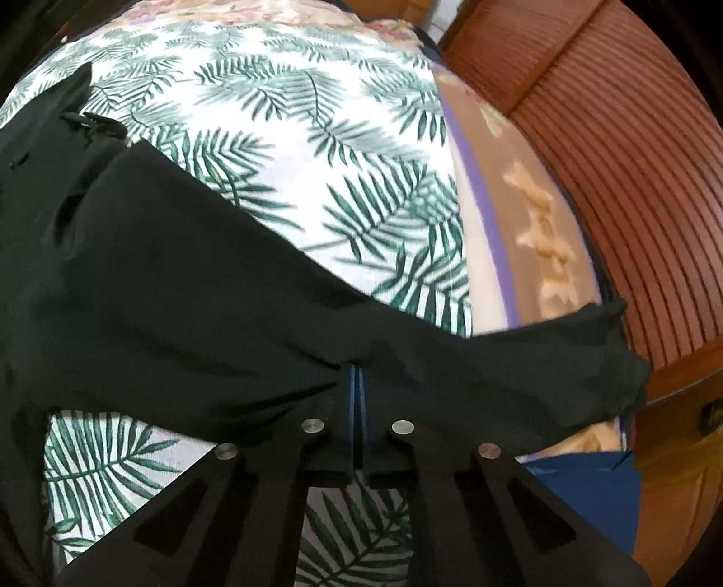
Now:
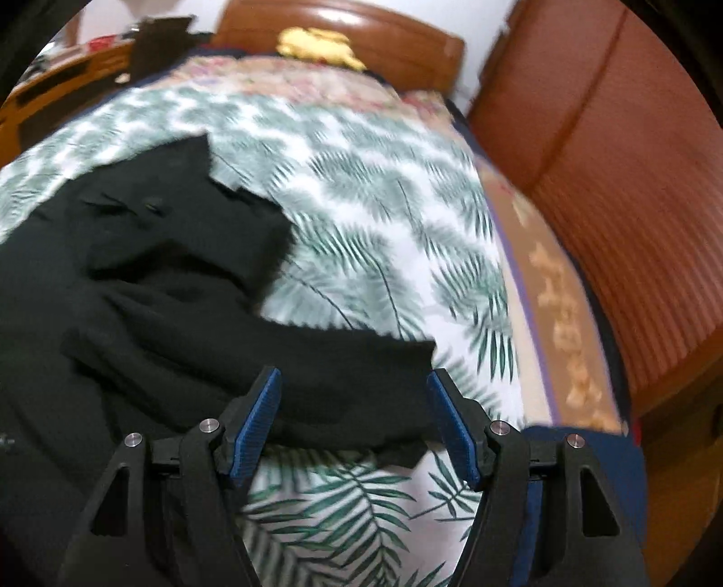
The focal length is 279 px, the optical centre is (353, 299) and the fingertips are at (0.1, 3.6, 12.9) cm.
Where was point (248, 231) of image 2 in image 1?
[65, 171]
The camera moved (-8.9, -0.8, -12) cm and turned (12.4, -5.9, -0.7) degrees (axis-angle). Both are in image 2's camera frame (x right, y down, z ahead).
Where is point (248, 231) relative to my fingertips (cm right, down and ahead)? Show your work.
In image 1: (65, 171)
Lens distortion: too large to triangulate
Estimated depth ≈ 25.9 cm
Right of the camera ≈ -10.5 cm
Down from the camera ≈ -6.8 cm
From the fingertips = (right, down, depth) − fingertips = (-10.5, -6.8, 25.9) − (0.1, 3.6, 12.9) = (-10.6, -10.4, 13.0) cm
Between the fingers? no
